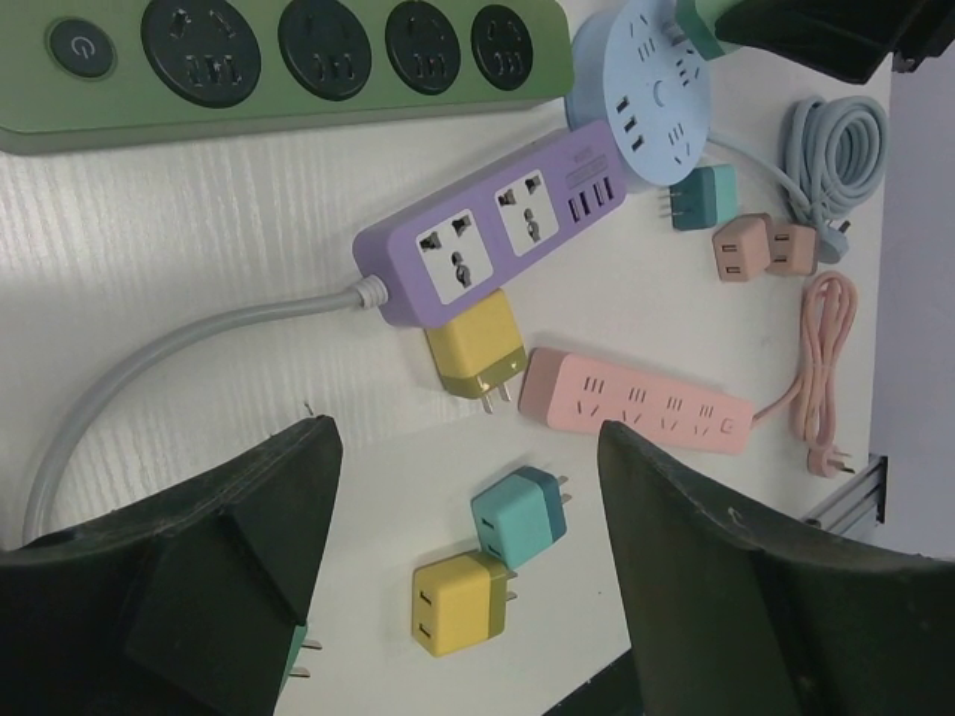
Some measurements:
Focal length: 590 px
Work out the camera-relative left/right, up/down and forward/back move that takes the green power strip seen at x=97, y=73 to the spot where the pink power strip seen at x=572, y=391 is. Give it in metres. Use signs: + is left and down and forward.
(-0.167, +0.104, +0.150)
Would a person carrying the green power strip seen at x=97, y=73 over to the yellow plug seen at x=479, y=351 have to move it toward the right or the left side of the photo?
right
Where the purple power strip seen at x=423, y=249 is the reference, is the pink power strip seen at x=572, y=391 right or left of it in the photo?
right
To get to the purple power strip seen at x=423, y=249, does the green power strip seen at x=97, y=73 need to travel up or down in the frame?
down
